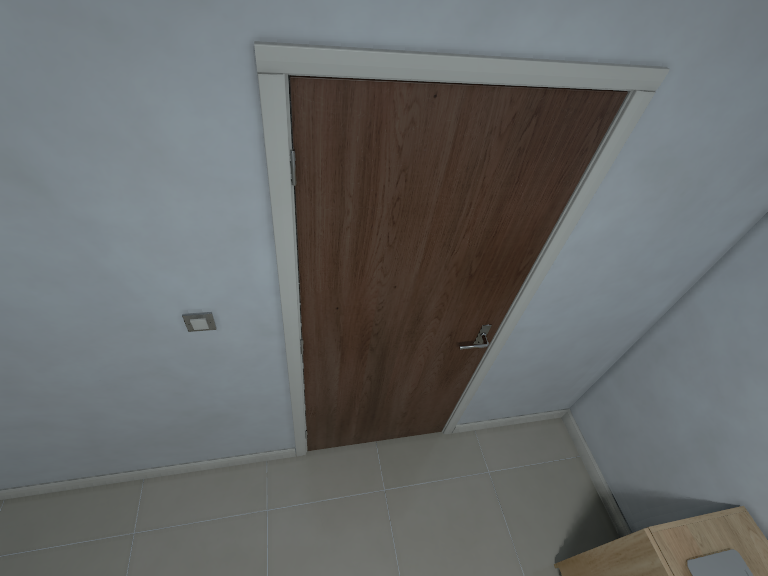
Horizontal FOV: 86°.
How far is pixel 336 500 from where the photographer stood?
2.13 metres

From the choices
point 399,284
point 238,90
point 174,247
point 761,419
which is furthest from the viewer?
point 761,419

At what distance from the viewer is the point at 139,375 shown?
144.7cm

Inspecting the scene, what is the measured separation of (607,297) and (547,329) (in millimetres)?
263

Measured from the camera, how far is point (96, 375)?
1.40 m

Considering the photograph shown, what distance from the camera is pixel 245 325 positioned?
135.1 centimetres

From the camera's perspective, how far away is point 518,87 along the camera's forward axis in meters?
0.91

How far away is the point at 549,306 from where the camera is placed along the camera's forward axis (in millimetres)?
1617

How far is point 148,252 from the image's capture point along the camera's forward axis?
1.06 metres

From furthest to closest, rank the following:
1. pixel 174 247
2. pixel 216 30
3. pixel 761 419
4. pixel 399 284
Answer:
pixel 761 419
pixel 399 284
pixel 174 247
pixel 216 30

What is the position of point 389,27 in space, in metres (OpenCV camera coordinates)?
(0.010, -0.487, 0.773)

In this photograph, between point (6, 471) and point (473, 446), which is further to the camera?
point (473, 446)

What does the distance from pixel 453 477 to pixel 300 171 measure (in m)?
1.95

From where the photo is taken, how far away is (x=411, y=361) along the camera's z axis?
5.712 feet

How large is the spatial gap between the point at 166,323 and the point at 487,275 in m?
1.04

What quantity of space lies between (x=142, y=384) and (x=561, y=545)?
212.7cm

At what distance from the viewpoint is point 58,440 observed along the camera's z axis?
1676 mm

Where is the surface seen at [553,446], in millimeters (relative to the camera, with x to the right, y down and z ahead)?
(1015, 949, 2473)

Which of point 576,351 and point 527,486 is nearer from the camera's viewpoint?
point 576,351

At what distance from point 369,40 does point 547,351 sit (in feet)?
5.14

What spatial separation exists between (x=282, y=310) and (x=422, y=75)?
795 mm

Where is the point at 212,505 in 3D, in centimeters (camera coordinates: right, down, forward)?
(-85.2, 108.1, 205.3)
